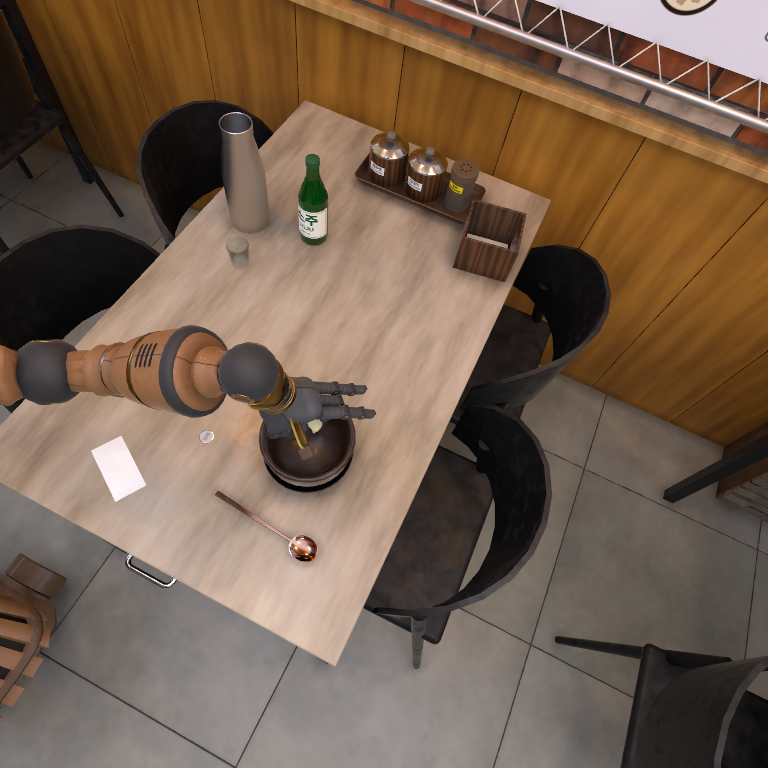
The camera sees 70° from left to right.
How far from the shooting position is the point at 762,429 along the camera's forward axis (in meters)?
1.761

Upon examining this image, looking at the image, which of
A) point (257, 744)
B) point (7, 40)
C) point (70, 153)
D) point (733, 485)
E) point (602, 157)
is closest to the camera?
point (602, 157)

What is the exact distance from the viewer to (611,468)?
186.0 centimetres

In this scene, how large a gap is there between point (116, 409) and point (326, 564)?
484mm

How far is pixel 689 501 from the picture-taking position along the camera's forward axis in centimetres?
183.1

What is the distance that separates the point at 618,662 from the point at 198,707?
1.171 metres

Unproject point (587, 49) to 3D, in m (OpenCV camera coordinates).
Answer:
(0.428, -0.704, 1.144)

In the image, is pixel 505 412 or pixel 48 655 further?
pixel 48 655

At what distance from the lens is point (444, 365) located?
112.7 centimetres

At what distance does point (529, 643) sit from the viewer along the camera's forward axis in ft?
5.158

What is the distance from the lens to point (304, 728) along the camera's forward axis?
55.82 inches

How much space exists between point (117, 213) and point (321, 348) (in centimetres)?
150.0

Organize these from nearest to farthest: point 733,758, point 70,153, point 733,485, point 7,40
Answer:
point 733,758
point 7,40
point 733,485
point 70,153

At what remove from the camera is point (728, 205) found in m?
1.263

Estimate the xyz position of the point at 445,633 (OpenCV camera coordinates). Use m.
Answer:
(0.176, 0.716, 1.560)

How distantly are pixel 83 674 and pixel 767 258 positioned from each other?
2.026 metres

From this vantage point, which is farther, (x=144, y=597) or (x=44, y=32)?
(x=44, y=32)

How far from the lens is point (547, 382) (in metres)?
1.237

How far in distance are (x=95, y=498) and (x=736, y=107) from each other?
1436 mm

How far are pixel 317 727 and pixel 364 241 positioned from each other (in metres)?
1.246

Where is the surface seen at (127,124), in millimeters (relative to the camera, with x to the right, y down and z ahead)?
(-933, -944, 1979)

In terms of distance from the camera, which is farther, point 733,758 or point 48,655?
point 48,655

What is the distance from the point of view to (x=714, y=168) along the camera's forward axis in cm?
121.2
